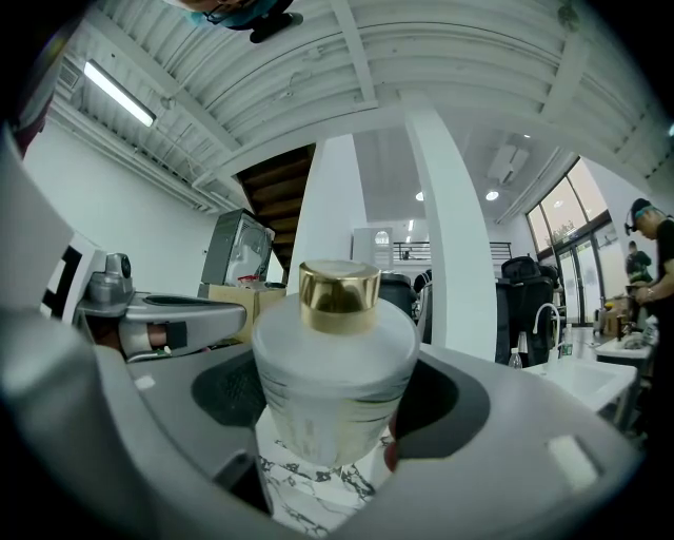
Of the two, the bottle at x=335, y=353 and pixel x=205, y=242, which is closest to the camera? the bottle at x=335, y=353
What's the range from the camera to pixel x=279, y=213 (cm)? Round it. 227 cm
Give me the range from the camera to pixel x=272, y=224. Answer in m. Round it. 2.47 m
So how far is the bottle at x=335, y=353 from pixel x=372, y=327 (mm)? 19 mm
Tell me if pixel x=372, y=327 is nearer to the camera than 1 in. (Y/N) N
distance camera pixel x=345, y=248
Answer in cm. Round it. 191 cm
